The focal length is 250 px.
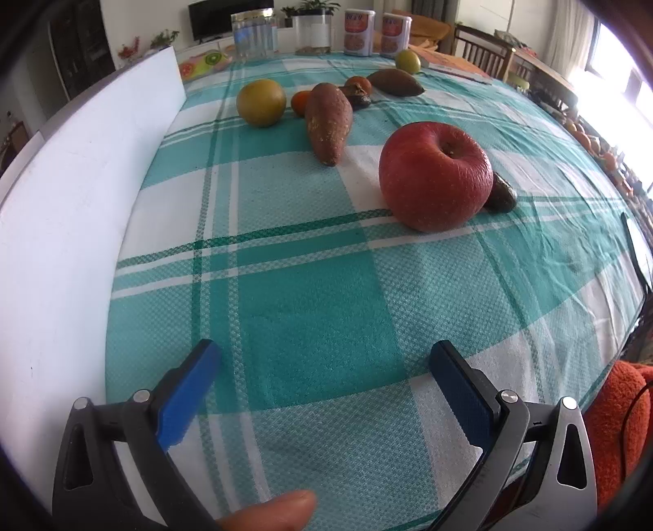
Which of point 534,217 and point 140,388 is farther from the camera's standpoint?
point 534,217

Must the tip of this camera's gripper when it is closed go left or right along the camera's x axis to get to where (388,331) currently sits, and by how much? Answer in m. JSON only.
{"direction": "right", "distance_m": 0.031}

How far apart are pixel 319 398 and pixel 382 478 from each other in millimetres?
49

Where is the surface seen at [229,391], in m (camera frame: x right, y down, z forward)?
(-0.043, 0.056, 0.101)

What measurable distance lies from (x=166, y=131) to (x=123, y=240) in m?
0.169

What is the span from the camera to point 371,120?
0.714 ft

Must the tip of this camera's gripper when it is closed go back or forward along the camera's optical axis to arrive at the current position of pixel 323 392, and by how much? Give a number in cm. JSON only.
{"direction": "back", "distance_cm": 2.8}

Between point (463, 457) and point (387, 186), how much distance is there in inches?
5.76

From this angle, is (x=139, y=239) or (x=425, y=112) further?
(x=425, y=112)

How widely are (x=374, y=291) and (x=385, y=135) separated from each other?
0.160 m

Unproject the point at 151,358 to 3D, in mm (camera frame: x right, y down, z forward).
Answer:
(-92, 47, 106)

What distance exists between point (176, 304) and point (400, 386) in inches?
4.84

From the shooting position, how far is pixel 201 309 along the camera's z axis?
0.121 meters

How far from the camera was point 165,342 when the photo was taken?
0.111 metres

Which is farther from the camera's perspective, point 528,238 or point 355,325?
point 528,238

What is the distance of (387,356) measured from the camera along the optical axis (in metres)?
0.110

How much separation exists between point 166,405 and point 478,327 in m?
0.144

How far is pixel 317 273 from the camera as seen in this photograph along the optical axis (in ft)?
0.432

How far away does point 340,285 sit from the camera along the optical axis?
12.8 cm

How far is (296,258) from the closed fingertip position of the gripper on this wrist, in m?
0.044

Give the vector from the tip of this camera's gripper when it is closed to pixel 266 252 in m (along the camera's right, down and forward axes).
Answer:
(-0.032, -0.045, 0.008)

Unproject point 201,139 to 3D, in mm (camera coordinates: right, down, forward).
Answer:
(-122, -131, 206)

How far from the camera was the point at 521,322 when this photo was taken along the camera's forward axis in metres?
0.114

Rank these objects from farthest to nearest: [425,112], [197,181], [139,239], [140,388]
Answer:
[425,112] → [197,181] → [139,239] → [140,388]

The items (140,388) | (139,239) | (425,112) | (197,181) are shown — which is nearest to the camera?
(140,388)

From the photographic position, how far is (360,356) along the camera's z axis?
11.0cm

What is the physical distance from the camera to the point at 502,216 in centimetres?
15.7
